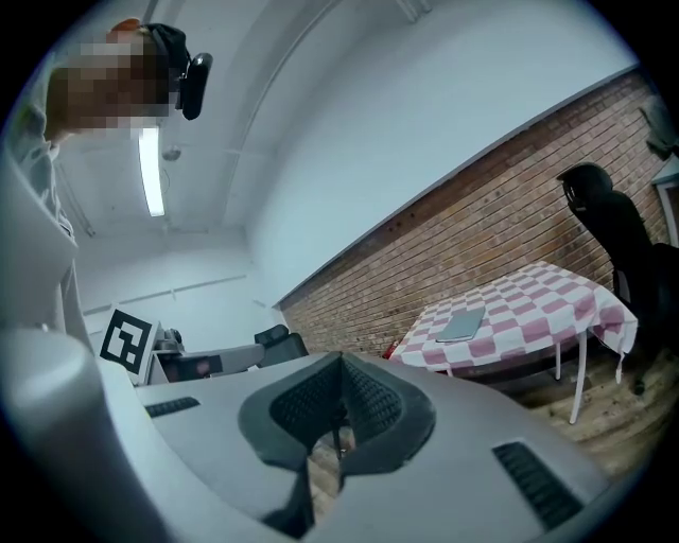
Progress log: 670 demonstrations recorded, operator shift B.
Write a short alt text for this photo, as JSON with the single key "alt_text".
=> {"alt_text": "Fisheye view of a room with a brick and white wall, a table with a checkered cloth and a black office chair"}
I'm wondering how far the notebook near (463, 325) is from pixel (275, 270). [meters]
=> 2.21
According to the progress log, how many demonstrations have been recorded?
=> The log says 670 demonstrations have been recorded.
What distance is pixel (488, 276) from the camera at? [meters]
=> 0.77
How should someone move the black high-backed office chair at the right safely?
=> Hold it firmly by the backrest and roll it slowly, keeping it clear of the table legs.
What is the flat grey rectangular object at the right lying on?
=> The pink and white checkered tablecloth
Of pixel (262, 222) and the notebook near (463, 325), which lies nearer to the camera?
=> notebook near (463, 325)
